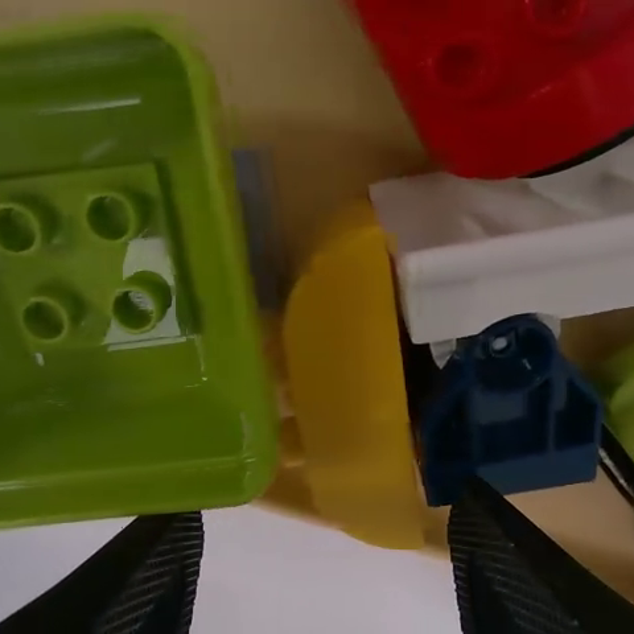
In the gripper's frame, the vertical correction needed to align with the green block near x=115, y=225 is 5 centimetres up.
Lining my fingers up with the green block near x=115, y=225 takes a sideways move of 4 centimetres left.
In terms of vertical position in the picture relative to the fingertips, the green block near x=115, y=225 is further up.
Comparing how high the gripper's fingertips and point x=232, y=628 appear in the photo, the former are higher.
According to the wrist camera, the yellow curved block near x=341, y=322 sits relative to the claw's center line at 3 centimetres up.
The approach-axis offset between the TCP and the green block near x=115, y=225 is 2 centimetres.
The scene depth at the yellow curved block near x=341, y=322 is 9 centimetres.
